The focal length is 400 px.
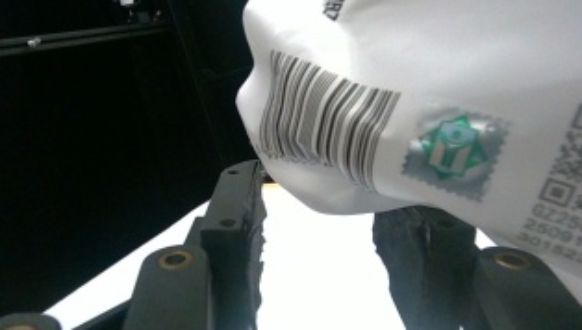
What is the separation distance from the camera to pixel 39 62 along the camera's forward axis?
3.315ft

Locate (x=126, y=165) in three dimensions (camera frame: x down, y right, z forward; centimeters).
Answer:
(0.3, -48.8, 119.0)

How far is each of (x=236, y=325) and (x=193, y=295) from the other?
23mm

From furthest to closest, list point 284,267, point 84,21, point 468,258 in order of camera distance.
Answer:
point 84,21 → point 284,267 → point 468,258

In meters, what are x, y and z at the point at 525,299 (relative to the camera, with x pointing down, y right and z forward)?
(0.020, 0.035, 0.061)

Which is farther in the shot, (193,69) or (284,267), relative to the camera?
(193,69)

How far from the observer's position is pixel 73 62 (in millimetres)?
1075

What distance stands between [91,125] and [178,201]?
36.7cm

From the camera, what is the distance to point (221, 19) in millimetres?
1298

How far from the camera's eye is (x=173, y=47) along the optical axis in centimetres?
129.3

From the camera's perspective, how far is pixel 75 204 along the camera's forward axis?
3.497 feet

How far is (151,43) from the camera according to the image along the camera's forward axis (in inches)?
49.77

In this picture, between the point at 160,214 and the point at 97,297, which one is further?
the point at 160,214

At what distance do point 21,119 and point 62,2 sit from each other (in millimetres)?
345

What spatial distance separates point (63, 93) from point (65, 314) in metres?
0.843

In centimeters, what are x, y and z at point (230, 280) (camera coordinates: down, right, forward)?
(2.2, -1.2, 7.8)

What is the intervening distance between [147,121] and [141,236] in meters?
0.355

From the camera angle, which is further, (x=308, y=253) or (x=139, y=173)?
(x=139, y=173)

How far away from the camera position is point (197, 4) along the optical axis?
1.291m

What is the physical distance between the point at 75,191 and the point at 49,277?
0.225 m

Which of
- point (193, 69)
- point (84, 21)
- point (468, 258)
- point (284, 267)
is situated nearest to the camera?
point (468, 258)

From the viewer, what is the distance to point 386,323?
25.2 cm

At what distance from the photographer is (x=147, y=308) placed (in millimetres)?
58
